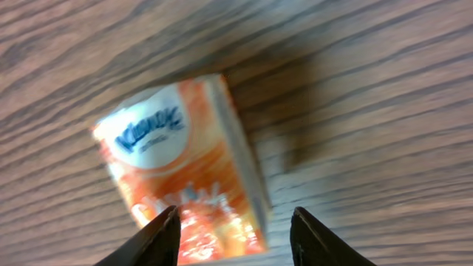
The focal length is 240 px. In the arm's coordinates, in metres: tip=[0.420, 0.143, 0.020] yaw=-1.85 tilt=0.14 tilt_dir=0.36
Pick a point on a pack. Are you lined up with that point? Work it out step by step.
Pack: pixel (185, 166)
Going straight down, the gripper lands at: (233, 220)
Gap right in the image ≈ -0.019 m
Gap up in the image ≈ 0.022 m
Image right, in the arm's axes = (cos(yaw), sin(yaw)) = (cos(-1.85), sin(-1.85)) = (-0.276, -0.961)
Image up, in the arm's axes = (-sin(yaw), cos(yaw)) = (0.961, -0.276)
Move = gap right × image right + gap up × image up = -0.019 × (-0.276, -0.961) + 0.022 × (0.961, -0.276) = (0.026, 0.012) m
Goal = tip + move = (0.420, 0.143) + (0.026, 0.012) = (0.446, 0.155) m
Distance to move = √(0.026² + 0.012²) = 0.029 m
Lined up (within 0.02 m)? 0.029 ≥ 0.02, so no
